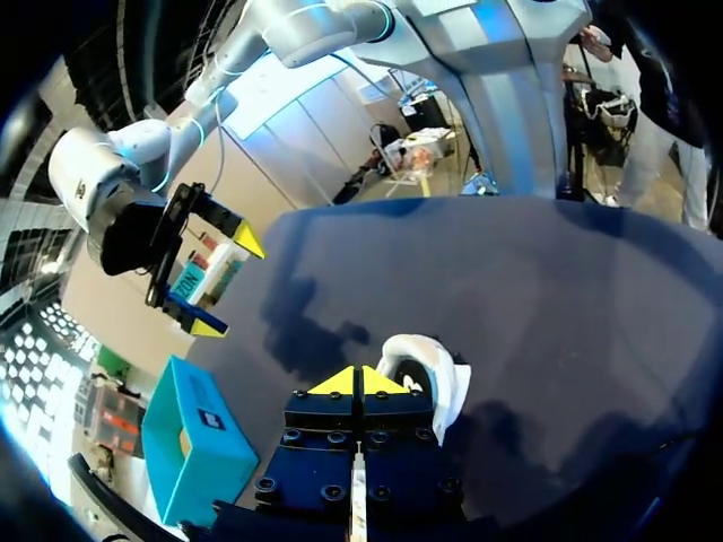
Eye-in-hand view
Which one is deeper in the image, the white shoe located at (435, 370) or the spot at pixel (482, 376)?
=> The spot at pixel (482, 376).
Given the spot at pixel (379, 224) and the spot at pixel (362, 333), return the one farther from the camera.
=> The spot at pixel (379, 224).
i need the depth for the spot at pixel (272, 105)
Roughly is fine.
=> 137 centimetres.
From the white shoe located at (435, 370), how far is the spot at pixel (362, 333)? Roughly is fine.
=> 20 centimetres.
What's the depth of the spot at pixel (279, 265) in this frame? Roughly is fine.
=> 69 centimetres.
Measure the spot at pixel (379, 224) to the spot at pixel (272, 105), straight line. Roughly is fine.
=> 159 centimetres.
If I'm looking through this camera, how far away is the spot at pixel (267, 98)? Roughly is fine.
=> 132 centimetres.
